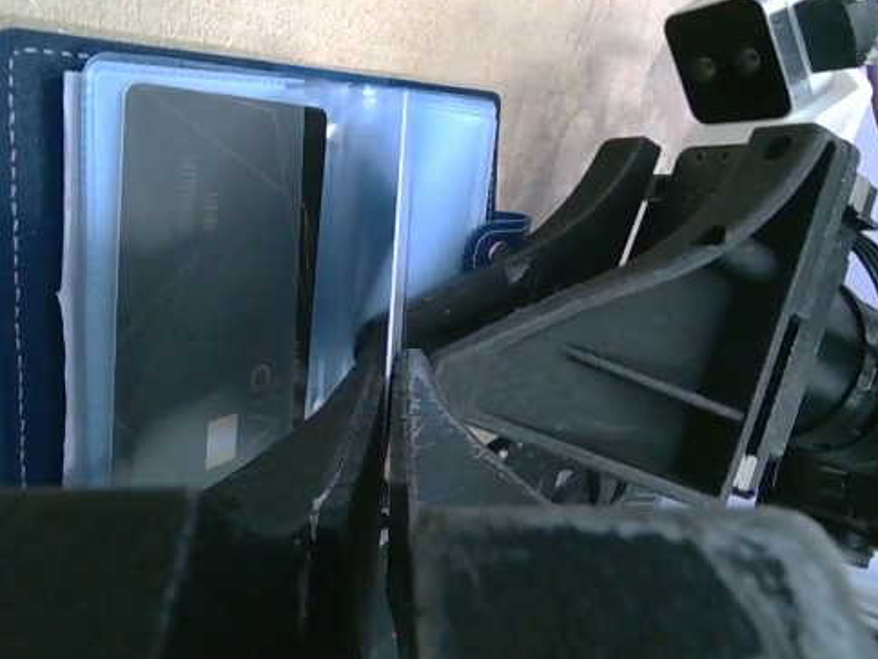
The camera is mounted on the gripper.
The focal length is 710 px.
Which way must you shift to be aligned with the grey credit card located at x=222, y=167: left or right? left
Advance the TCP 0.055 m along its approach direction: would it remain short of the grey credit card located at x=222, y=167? no
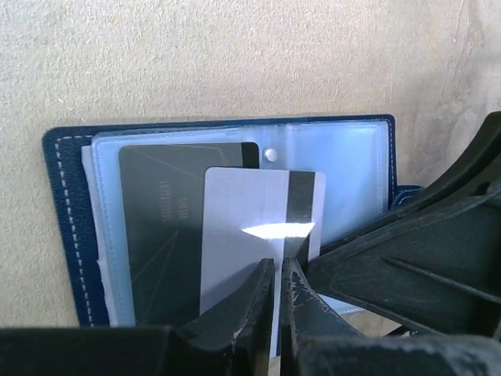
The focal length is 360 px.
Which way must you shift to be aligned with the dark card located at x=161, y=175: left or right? left
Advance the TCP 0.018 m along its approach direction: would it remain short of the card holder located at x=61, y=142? no
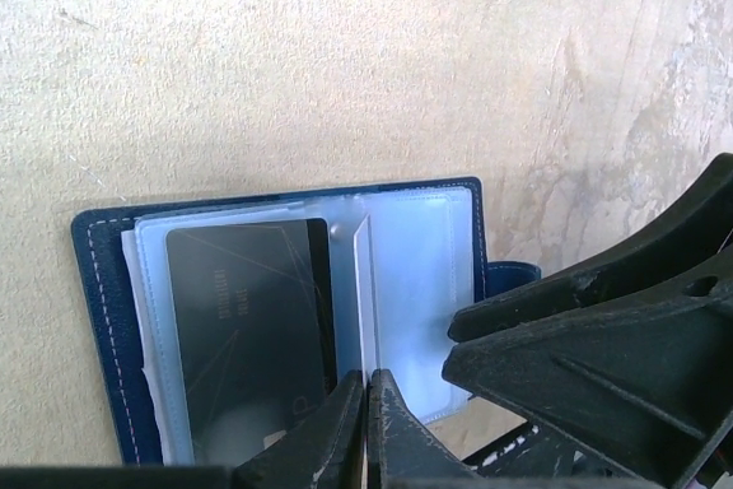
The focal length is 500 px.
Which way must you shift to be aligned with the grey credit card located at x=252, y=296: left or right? left
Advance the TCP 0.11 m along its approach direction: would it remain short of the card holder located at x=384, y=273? no
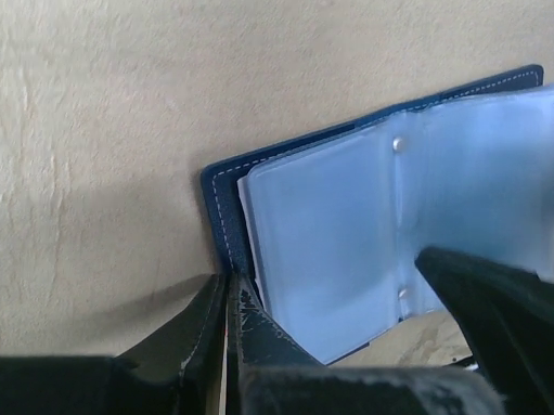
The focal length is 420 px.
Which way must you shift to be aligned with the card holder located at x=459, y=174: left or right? right
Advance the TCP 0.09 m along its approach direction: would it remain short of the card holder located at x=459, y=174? no
